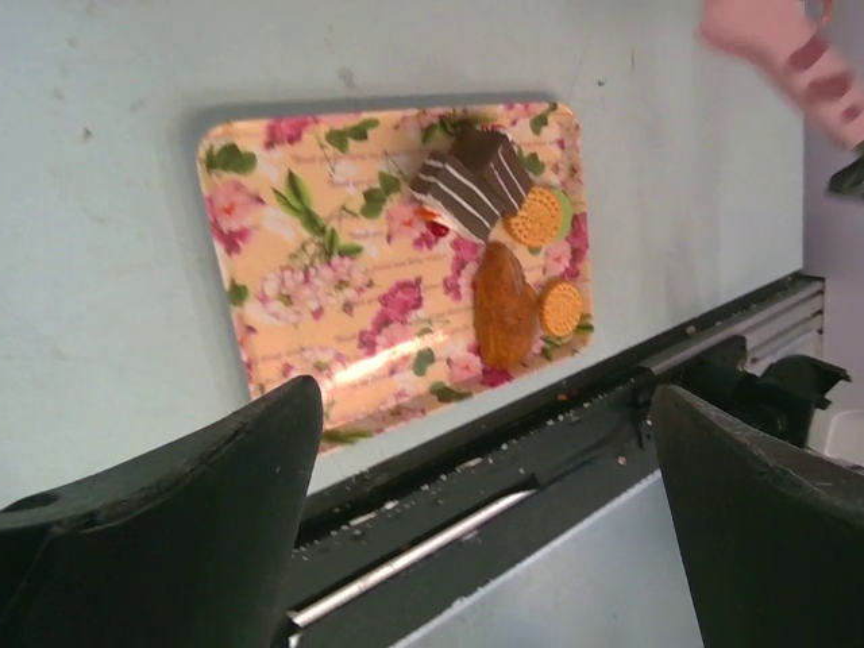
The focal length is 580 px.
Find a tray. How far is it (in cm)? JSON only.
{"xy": [344, 277], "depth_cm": 38.8}
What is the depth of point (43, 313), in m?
0.297
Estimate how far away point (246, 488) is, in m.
0.103
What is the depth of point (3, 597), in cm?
5.4
